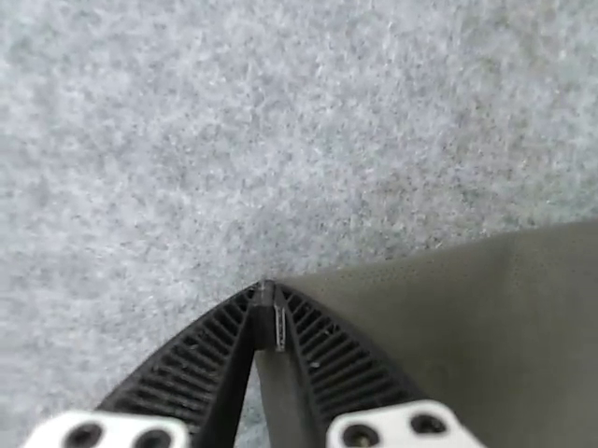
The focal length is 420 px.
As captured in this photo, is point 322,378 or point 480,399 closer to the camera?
point 322,378

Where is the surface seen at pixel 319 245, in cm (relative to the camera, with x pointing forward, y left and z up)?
(12.4, -0.9, -0.8)

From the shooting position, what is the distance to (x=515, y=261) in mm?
122

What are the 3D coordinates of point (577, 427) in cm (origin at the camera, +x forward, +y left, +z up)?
(12.9, -8.8, -6.3)

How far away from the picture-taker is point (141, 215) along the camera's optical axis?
11.8 cm

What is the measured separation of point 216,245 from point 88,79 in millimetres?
55

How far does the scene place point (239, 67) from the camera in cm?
11.4

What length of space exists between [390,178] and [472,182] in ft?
0.08

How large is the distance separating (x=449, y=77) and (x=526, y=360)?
8.5cm

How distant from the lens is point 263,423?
0.415 ft

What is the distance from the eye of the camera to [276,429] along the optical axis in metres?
0.13

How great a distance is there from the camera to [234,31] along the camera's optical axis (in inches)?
4.44

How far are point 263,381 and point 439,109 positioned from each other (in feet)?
0.30

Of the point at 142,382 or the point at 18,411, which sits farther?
the point at 18,411

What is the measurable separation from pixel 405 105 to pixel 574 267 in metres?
0.07

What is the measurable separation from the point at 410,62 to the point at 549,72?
41mm

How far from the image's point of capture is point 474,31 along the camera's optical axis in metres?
0.12

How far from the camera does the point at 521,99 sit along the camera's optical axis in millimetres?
123

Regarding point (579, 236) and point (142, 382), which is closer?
point (142, 382)

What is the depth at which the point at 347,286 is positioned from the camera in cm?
12.2

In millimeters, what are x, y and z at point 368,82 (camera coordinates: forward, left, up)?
(118, -22, 38)
